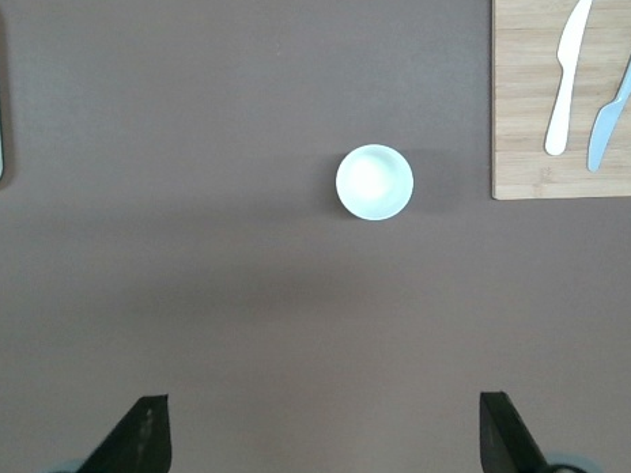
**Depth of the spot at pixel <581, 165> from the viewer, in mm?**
Approximately 563 mm

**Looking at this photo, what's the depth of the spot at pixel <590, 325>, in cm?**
Approximately 61.2 cm

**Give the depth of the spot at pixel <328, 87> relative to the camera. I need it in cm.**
Approximately 58.6 cm

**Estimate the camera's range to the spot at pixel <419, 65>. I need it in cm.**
Approximately 57.2 cm

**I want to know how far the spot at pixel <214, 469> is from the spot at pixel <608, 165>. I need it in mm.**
Approximately 603 mm

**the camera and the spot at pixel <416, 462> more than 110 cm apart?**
No

